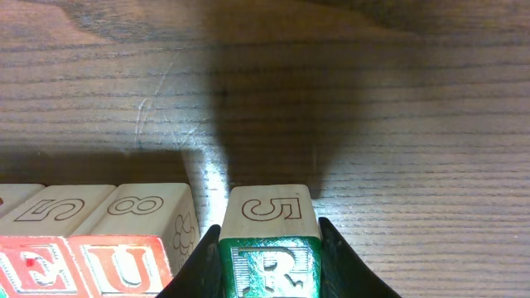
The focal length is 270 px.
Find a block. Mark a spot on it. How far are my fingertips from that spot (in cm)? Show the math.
Where the fingertips would meet: at (261, 246), depth ≈ 9.5 cm
Block: at (269, 238), depth ≈ 7.7 cm
Forward = object depth - fingertip depth = 7.7 - 9.5 = -1.8 cm
Right of the fingertips ≈ 0.2 cm
Down from the fingertips ≈ -0.9 cm
Distance = sqrt(forward^2 + right^2 + down^2) = sqrt((-1.8)^2 + 0.2^2 + (-0.9)^2) = 2.0 cm
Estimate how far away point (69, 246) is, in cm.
8.2
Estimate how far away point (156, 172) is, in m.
0.105
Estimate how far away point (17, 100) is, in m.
0.095
